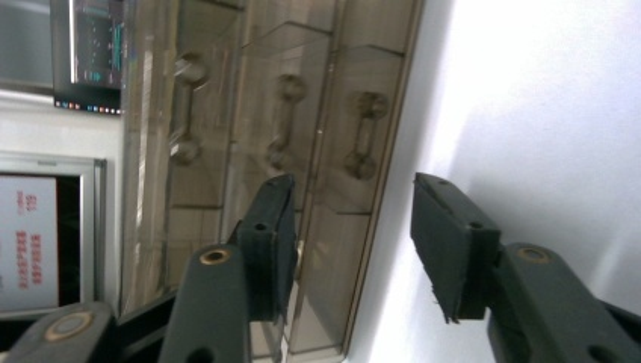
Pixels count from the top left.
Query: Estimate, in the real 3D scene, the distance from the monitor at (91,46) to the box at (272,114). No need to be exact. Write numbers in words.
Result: one hundred fifty-six centimetres
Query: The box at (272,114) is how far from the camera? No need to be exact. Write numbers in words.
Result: twelve centimetres
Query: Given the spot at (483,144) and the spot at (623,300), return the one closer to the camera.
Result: the spot at (623,300)
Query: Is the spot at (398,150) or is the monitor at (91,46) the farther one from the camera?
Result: the monitor at (91,46)
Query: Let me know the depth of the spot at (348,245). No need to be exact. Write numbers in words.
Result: fifteen centimetres
